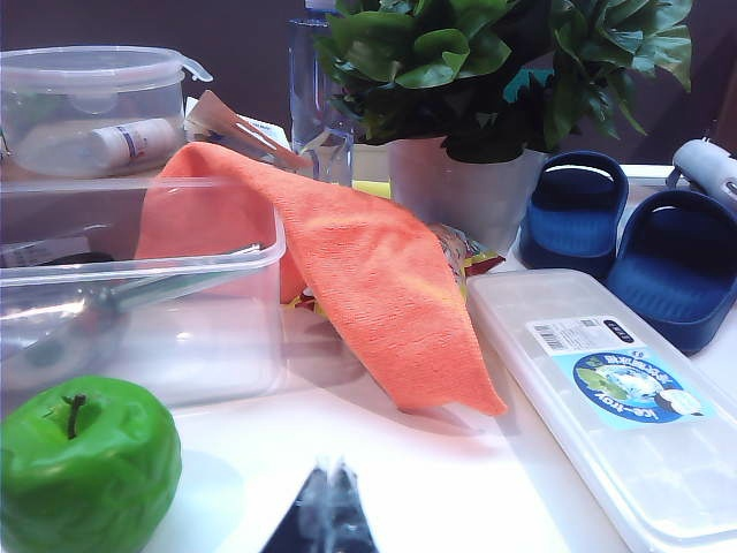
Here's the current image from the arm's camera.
(1) From the camera's point of view, is the box seen at x=225, y=339 more than 20 cm away? True or false?
Solution: True.
(2) Which of the two, point x=570, y=509 or the orange towel seen at x=358, y=265, is further from the camera?
Solution: Of the two, point x=570, y=509 and the orange towel seen at x=358, y=265, the farther is the orange towel seen at x=358, y=265.
(3) Depth to the scoop seen at x=81, y=328, please. Answer in centimetres. No need to be exact.
Solution: Along the camera's viewing axis, the scoop seen at x=81, y=328 is 29 cm out.
